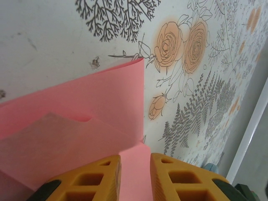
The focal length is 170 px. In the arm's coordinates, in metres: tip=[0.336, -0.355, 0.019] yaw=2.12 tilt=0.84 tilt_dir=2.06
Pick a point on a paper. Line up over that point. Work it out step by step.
Paper: at (83, 109)
Spot straight below the gripper: (125, 154)
Error right in the picture ≈ -0.021 m
Error up in the picture ≈ 0.041 m
Picture right, in the arm's axes = (cos(yaw), sin(yaw)) = (cos(2.12), sin(2.12)) = (-0.522, 0.853)
Picture up, in the arm's axes = (-sin(yaw), cos(yaw)) = (-0.853, -0.522)
Move = error right · picture right + error up · picture up = -0.021 · (-0.522, 0.853) + 0.041 · (-0.853, -0.522) = (-0.024, -0.039) m
Goal = tip + move = (0.336, -0.355) + (-0.024, -0.039) = (0.312, -0.394) m
Distance to move = √((-0.024)² + (-0.039)²) = 0.046 m
Already lined up (within 0.02 m)? 0.046 ≥ 0.02, so no
